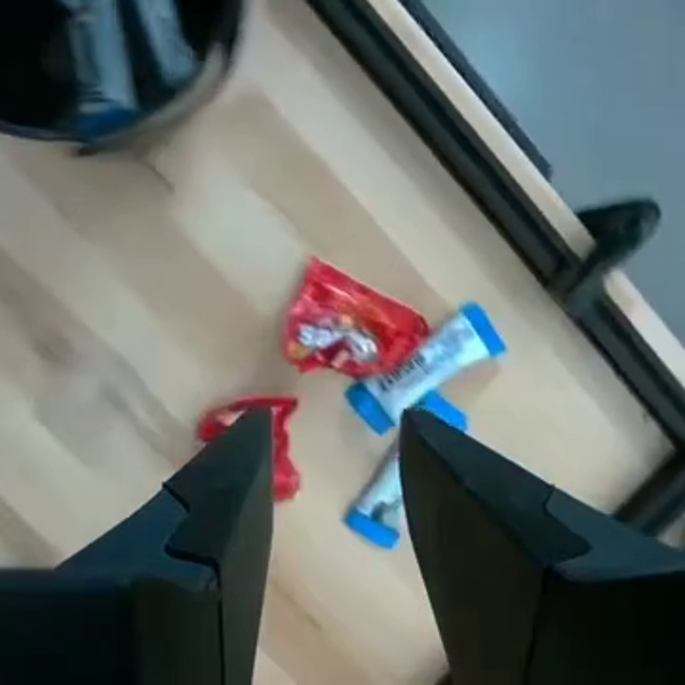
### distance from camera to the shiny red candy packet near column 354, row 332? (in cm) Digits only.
35.2

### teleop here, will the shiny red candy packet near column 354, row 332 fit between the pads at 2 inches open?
no

